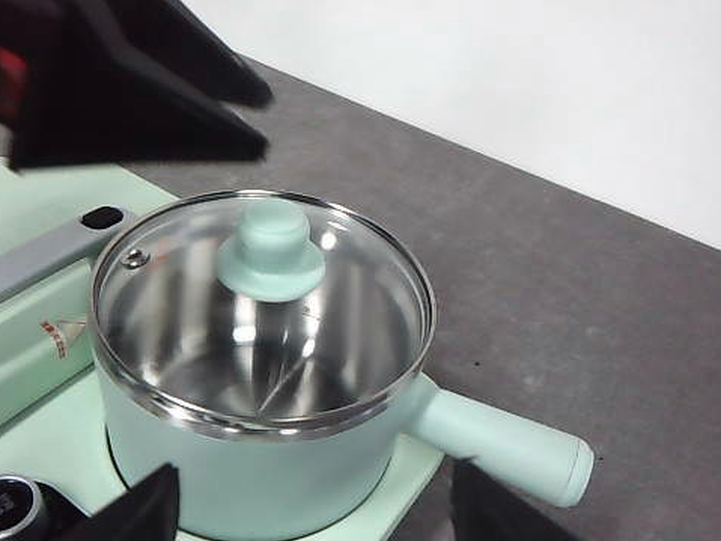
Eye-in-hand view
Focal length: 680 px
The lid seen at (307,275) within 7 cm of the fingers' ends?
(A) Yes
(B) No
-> B
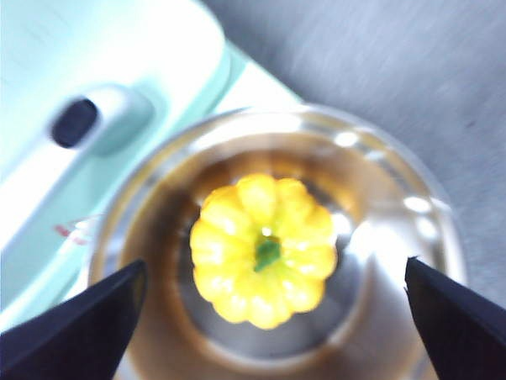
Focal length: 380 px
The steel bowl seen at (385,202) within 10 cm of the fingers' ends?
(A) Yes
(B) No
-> A
